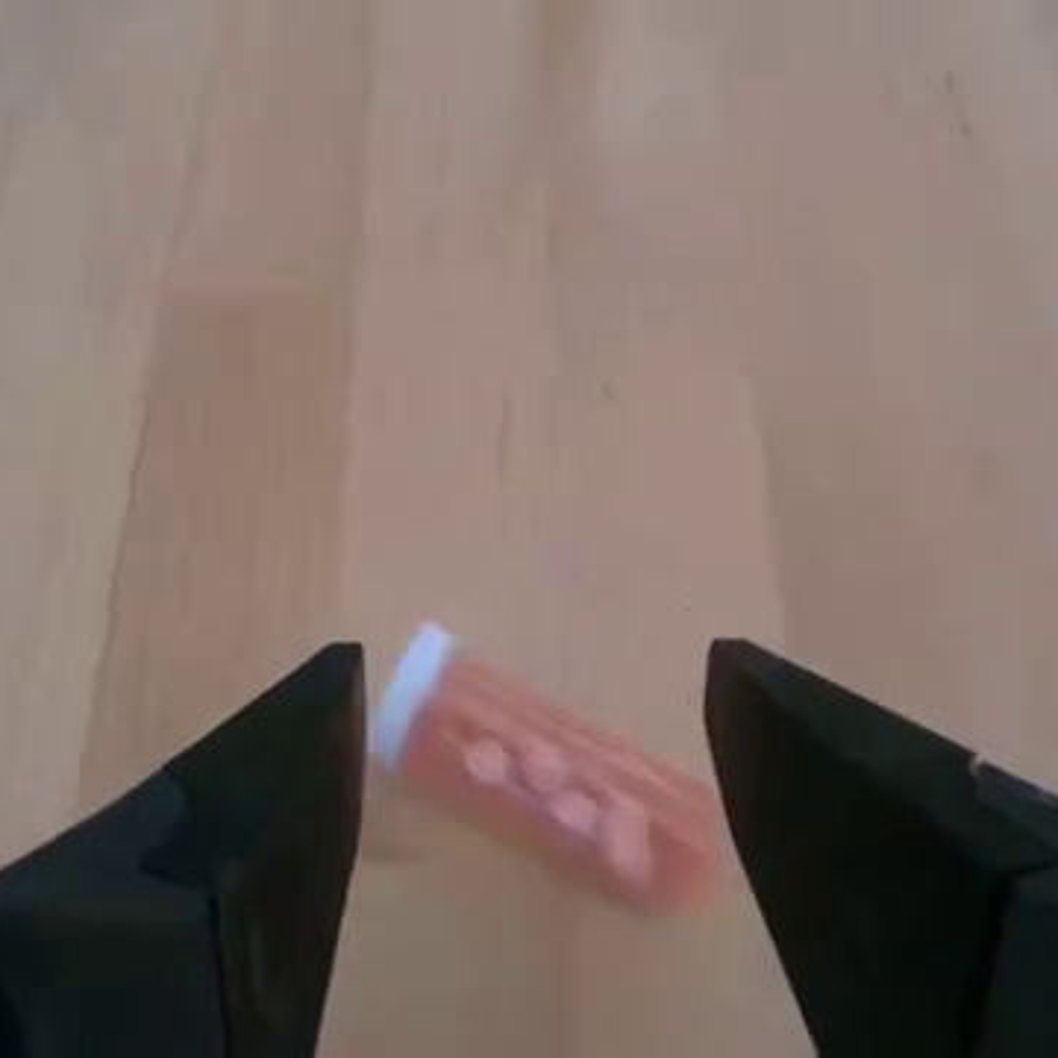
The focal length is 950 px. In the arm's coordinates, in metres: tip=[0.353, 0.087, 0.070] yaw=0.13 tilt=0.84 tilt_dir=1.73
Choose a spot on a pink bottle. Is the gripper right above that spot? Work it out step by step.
Pink bottle: at (527, 780)
Where the gripper would land: (517, 816)
Gap right in the picture ≈ 0.002 m
Gap up in the picture ≈ 0.007 m
Picture right, in the arm's axes = (cos(yaw), sin(yaw)) = (cos(0.13), sin(0.13)) = (0.992, 0.130)
Picture up, in the arm's axes = (-sin(yaw), cos(yaw)) = (-0.130, 0.992)
Move = gap right * picture right + gap up * picture up = 0.002 * (0.992, 0.130) + 0.007 * (-0.130, 0.992) = (0.001, 0.007) m
Goal = tip + move = (0.353, 0.087) + (0.001, 0.007) = (0.354, 0.094) m
Distance to move = sqrt(0.001^2 + 0.007^2) = 0.007 m
Lined up (within 0.02 m)? 0.007 < 0.02, so yes
